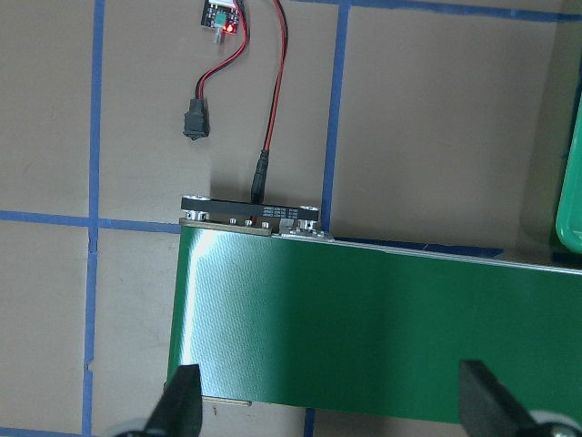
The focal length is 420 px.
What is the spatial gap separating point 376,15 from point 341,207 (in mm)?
191

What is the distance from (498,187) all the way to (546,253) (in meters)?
0.086

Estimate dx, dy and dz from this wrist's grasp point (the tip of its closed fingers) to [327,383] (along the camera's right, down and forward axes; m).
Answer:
(0.018, 0.086, 0.210)

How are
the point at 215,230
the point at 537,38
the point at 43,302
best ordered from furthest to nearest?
the point at 43,302 > the point at 537,38 > the point at 215,230

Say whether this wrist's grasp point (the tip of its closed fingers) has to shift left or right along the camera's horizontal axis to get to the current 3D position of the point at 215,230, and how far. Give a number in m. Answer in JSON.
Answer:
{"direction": "left", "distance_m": 0.079}

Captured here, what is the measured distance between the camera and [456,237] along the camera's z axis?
43.4 centimetres

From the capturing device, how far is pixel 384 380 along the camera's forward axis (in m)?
0.369

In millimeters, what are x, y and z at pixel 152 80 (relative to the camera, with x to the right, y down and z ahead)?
(-141, -139, 420)

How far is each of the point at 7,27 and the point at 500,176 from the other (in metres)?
0.515

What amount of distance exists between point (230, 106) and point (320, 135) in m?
0.095

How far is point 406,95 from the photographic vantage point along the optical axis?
42.0cm

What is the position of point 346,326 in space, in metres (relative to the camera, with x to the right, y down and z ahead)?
(0.046, 0.092, 0.367)

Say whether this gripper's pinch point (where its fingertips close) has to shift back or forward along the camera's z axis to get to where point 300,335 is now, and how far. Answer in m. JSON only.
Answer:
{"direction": "forward", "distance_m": 0.208}

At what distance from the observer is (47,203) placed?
1.420 ft

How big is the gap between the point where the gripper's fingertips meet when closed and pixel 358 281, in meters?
0.208

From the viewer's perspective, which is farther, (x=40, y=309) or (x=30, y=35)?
(x=40, y=309)

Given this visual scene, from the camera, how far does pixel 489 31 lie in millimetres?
414

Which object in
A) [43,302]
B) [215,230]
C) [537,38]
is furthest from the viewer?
[43,302]

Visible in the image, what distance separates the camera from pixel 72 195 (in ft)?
1.416

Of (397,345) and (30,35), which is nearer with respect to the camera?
(397,345)

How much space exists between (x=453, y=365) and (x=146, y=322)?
30.4 cm

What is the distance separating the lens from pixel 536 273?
361 millimetres

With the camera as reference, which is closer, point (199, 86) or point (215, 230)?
point (215, 230)

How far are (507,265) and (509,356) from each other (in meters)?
0.080

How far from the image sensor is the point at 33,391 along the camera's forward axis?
0.452 m

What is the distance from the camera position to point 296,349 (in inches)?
14.51

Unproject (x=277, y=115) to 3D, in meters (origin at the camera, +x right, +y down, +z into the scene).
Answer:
(-0.016, -0.105, 0.423)
